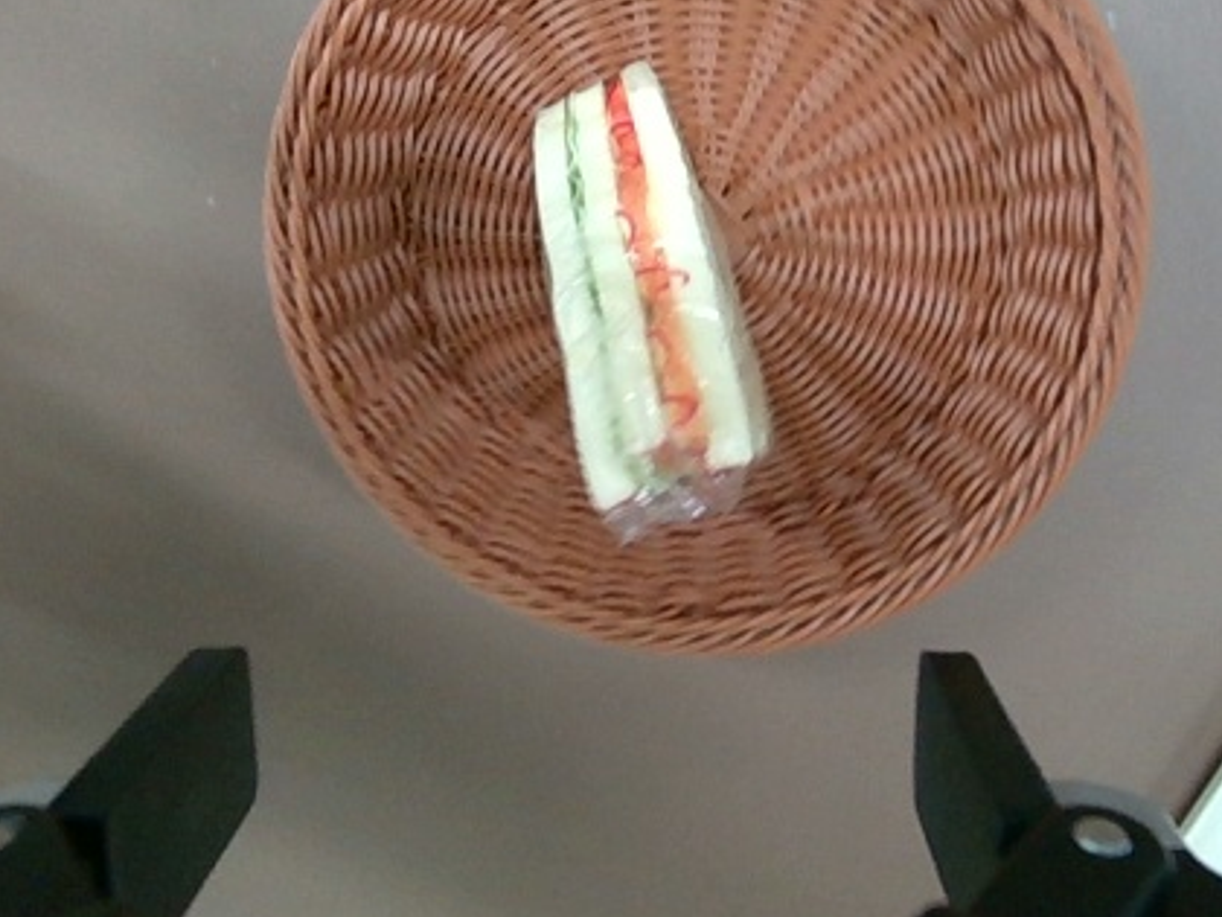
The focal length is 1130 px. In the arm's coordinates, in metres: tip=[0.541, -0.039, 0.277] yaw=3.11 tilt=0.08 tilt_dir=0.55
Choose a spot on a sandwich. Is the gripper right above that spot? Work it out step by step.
Sandwich: pixel (650, 304)
Spot straight below the gripper: (669, 370)
Gap right in the picture ≈ -0.007 m
Gap up in the picture ≈ 0.017 m
Picture right, in the arm's axes = (cos(yaw), sin(yaw)) = (cos(3.11), sin(3.11)) = (-1.000, 0.032)
Picture up, in the arm's axes = (-sin(yaw), cos(yaw)) = (-0.032, -1.000)
Move = gap right × picture right + gap up × picture up = -0.007 × (-1.000, 0.032) + 0.017 × (-0.032, -1.000) = (0.006, -0.017) m
New position = tip + move = (0.541, -0.039) + (0.006, -0.017) = (0.547, -0.056) m
Distance to move = √(0.006² + (-0.017)²) = 0.018 m
Lined up (within 0.02 m)? 0.018 < 0.02, so yes
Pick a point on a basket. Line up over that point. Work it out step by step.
Basket: pixel (961, 114)
Spot straight below the gripper: (669, 370)
Gap right in the picture ≈ 0.098 m
Gap up in the picture ≈ 0.068 m
Picture right, in the arm's axes = (cos(yaw), sin(yaw)) = (cos(3.11), sin(3.11)) = (-1.000, 0.032)
Picture up, in the arm's axes = (-sin(yaw), cos(yaw)) = (-0.032, -1.000)
Move = gap right × picture right + gap up × picture up = 0.098 × (-1.000, 0.032) + 0.068 × (-0.032, -1.000) = (-0.100, -0.065) m
New position = tip + move = (0.541, -0.039) + (-0.100, -0.065) = (0.441, -0.104) m
Distance to move = √((-0.100)² + (-0.065)²) = 0.119 m
Already lined up (within 0.02 m)? 0.119 ≥ 0.02, so no
